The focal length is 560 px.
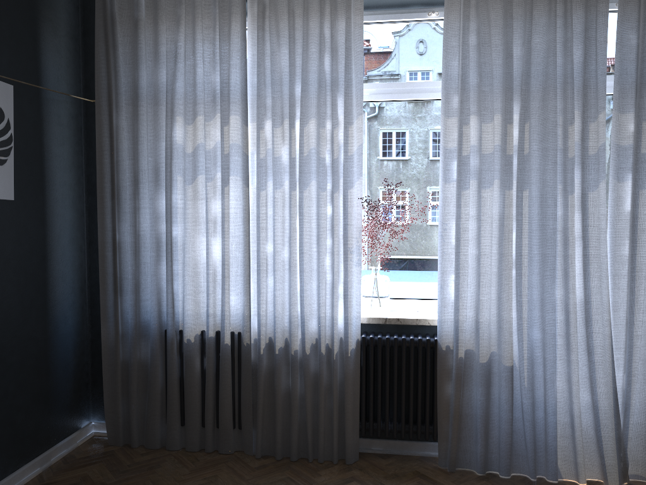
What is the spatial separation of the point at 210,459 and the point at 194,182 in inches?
64.6

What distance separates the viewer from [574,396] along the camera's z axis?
298 centimetres

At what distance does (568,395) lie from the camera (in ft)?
9.90

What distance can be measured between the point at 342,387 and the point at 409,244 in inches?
38.4

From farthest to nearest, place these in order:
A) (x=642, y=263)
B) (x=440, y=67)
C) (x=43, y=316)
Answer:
(x=440, y=67) → (x=43, y=316) → (x=642, y=263)

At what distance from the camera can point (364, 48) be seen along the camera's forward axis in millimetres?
3493

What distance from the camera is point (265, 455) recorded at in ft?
11.0

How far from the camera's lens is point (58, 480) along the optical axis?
3.05m

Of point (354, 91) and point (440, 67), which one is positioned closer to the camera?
point (354, 91)

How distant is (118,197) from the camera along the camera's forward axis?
11.2ft

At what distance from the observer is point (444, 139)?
308 cm

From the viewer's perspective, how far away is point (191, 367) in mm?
3367

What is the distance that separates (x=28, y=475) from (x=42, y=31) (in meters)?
2.47

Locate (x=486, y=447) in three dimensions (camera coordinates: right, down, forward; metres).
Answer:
(0.91, 1.09, 3.12)

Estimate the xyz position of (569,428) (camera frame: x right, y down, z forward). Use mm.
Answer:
(1334, 957, 3029)

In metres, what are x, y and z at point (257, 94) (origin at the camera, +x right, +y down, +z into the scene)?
(-0.37, -0.89, 3.17)

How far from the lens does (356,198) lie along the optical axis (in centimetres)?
317

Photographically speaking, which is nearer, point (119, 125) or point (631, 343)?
point (631, 343)

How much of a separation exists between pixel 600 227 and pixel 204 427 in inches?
101

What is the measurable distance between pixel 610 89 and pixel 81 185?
3277 mm

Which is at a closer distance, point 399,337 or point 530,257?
point 530,257

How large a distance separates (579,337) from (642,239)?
61cm

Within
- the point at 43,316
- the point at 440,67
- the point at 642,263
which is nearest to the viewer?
the point at 642,263
